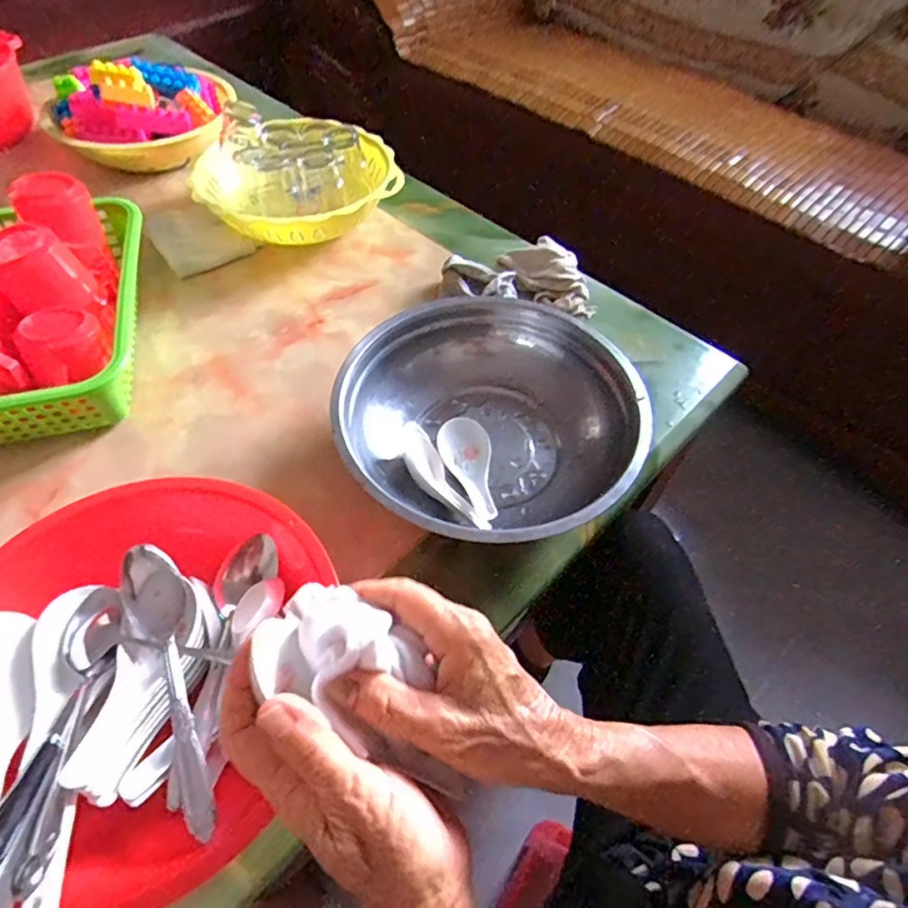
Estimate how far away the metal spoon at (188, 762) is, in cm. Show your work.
Edge pixels: (154, 550), (196, 839)
Real span across the line of sight ≈ 17.8 cm
Span in the image = √((196 − 154)² + (839 − 550)²) = 292 px
Focal length ≈ 560 px
Depth = focal length × real span ÷ span in the image = 560 × 17.8 ÷ 292 = 34.1 cm
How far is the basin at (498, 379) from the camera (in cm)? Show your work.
Edge pixels: (331, 420), (653, 420)
Real span across the line of sight ≈ 28.3 cm
Span in the image = 653 − 331 = 322 px
Depth = focal length × real span ÷ span in the image = 560 × 28.3 ÷ 322 = 49.2 cm
